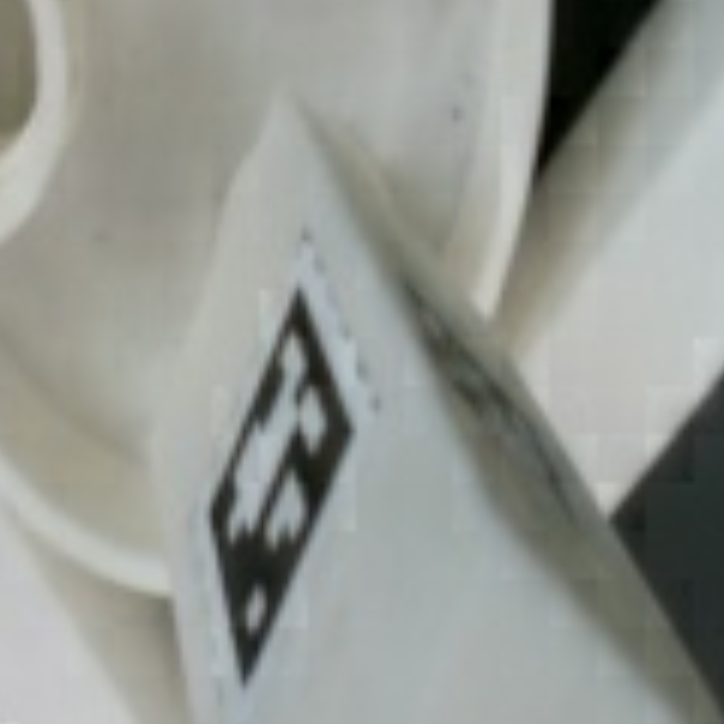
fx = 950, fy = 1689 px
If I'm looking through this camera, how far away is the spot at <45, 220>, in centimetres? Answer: ~16.2 centimetres
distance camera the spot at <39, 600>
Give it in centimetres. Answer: ~15.2 centimetres
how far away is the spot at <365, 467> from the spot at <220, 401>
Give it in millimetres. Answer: ~33 millimetres
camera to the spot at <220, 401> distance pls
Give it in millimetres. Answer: ~118 millimetres
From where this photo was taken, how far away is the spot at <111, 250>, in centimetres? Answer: ~16.4 centimetres
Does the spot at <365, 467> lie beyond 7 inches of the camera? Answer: No
